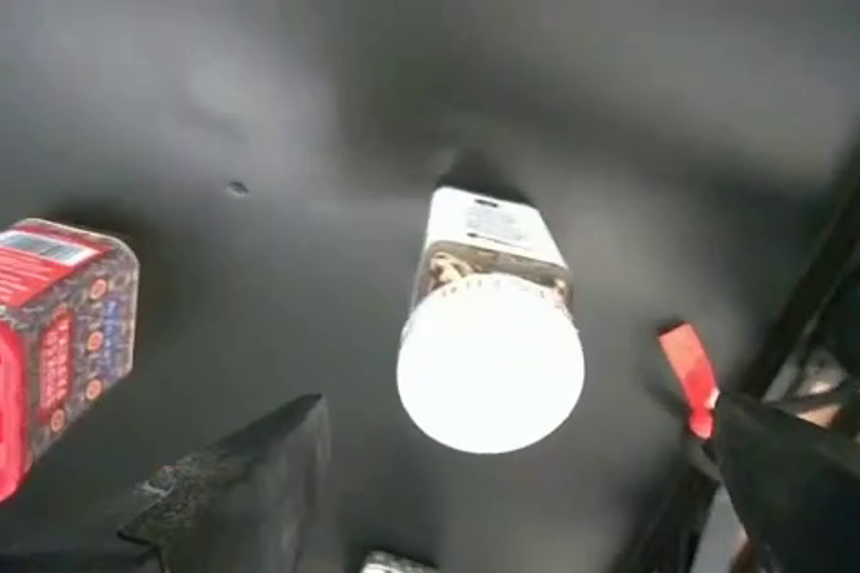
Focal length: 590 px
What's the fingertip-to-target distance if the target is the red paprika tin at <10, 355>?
15.6 centimetres
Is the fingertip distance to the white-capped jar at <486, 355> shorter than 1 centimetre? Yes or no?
no
